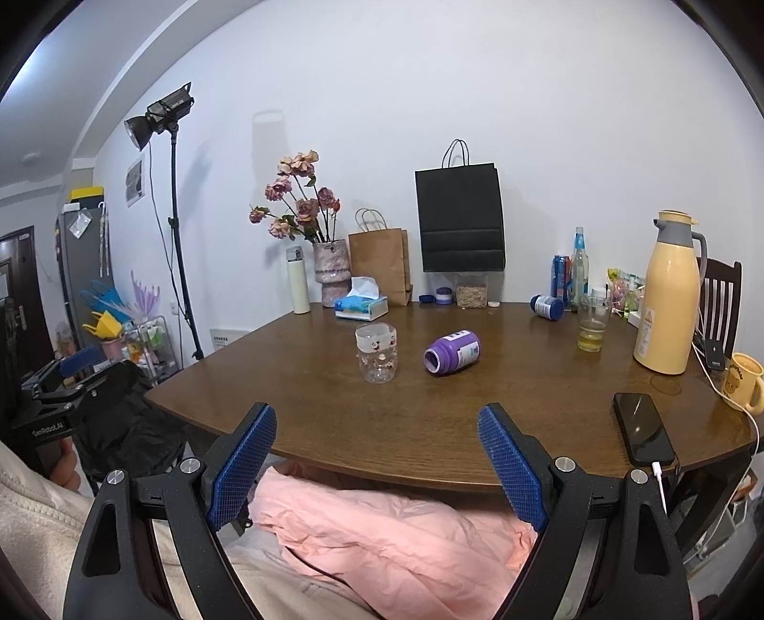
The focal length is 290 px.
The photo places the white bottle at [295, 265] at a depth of 96 cm.
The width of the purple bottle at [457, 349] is 6 cm.
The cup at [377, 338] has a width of 6 cm.
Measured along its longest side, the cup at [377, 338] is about 10 cm.
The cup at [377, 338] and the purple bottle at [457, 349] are 14 cm apart.
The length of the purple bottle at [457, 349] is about 11 cm.
